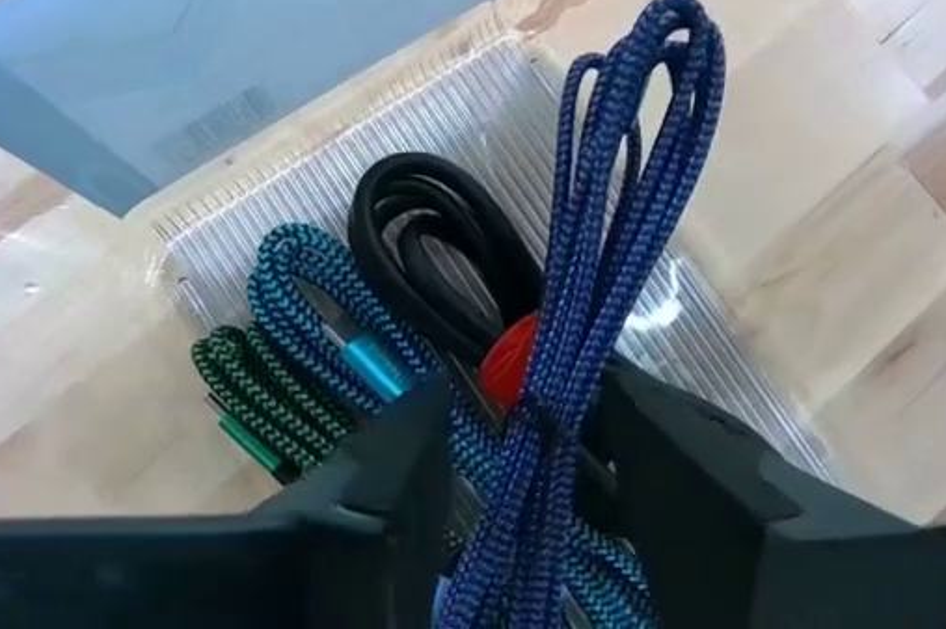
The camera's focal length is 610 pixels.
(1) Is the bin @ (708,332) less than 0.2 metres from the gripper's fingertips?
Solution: yep
